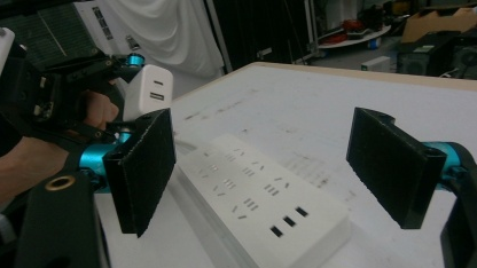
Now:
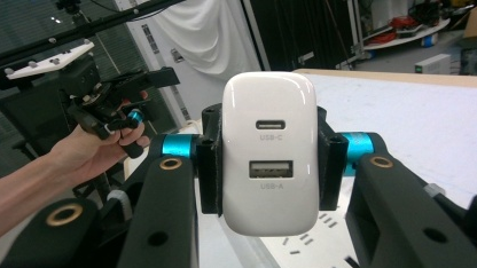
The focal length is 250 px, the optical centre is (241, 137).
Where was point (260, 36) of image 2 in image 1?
[220, 28]
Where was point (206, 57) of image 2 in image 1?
[165, 47]
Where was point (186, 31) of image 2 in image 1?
[142, 18]
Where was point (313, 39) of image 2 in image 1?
[272, 35]
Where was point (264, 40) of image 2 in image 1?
[224, 33]
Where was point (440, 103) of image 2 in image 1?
[372, 95]
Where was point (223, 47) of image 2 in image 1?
[182, 37]
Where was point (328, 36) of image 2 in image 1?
[286, 32]
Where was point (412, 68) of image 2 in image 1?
[359, 67]
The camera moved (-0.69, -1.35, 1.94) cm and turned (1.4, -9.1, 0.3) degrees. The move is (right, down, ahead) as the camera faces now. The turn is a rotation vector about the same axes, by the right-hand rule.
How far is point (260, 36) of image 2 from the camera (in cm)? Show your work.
Same point in image 1: (220, 28)
Lens distortion: small
With the camera's turn undone = (220, 28) rotated by (-1.4, 9.1, -0.3) degrees = (259, 35)
Disparity in x = 259 − 260 = -1 px, too small to triangulate
Depth ≈ 183.9 cm
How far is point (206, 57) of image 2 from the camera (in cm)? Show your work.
Same point in image 1: (165, 47)
Lens distortion: small
With the camera's turn undone = (165, 47) rotated by (-1.4, 9.1, -0.3) degrees = (207, 57)
Disparity in x = 207 − 206 = 1 px, too small to triangulate
Depth ≈ 185.8 cm
